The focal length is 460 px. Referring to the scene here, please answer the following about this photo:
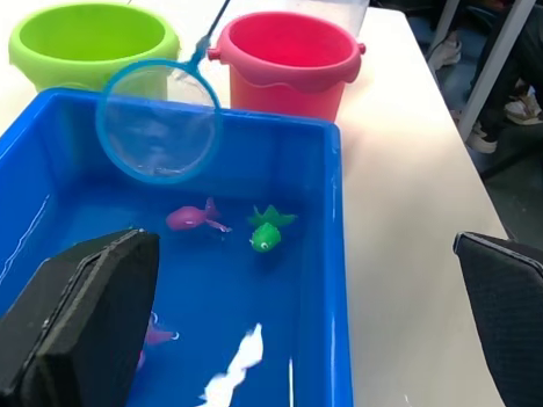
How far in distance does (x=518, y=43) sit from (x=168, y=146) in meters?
1.27

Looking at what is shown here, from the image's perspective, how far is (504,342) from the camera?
7.4 cm

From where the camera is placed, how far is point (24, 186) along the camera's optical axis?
0.25 metres

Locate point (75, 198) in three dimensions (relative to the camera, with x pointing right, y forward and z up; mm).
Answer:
(-119, 284, 2)

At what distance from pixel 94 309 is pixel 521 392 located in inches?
2.58

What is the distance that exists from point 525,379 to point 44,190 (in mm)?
262

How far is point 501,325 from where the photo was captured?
7.6cm

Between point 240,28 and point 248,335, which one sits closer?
point 248,335

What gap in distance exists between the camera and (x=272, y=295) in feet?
0.80

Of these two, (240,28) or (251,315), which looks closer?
(251,315)

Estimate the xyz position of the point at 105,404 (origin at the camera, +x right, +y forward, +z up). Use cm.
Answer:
(-2.4, 6.6, -2.9)

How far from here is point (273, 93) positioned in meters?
0.30

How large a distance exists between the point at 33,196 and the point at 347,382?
0.649 ft

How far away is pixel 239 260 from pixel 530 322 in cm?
20.6

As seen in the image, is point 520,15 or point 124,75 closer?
point 124,75

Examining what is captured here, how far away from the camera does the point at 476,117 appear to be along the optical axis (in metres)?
1.42

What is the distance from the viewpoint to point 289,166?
0.28 meters

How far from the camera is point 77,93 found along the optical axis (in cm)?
26.4

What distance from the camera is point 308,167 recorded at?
0.910 ft

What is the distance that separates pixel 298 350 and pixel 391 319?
6.1cm

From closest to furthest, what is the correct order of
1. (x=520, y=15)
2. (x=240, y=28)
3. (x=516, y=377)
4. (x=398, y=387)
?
1. (x=516, y=377)
2. (x=398, y=387)
3. (x=240, y=28)
4. (x=520, y=15)

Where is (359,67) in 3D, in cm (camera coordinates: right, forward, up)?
(6.1, 31.7, 9.3)

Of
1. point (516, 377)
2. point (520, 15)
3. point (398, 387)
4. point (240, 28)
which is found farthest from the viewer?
point (520, 15)
